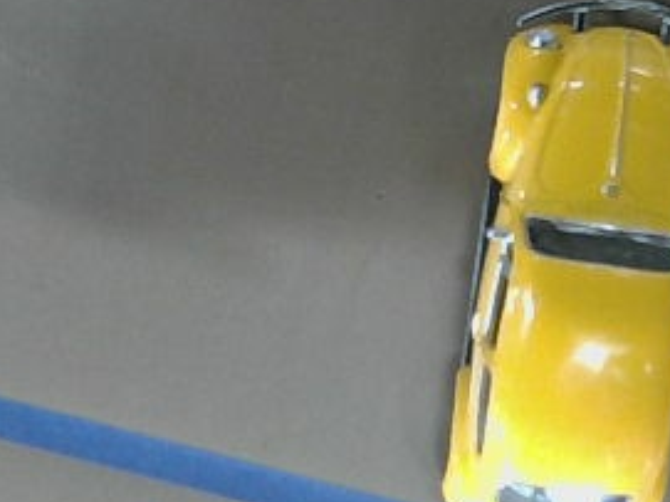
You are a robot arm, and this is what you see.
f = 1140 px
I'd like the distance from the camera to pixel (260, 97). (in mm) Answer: 250 mm
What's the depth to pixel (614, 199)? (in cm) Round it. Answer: 21 cm
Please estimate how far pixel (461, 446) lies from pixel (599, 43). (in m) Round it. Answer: 0.09 m
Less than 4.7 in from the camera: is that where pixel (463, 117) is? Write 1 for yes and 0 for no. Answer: 0
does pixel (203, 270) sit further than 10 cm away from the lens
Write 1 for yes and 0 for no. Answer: 1
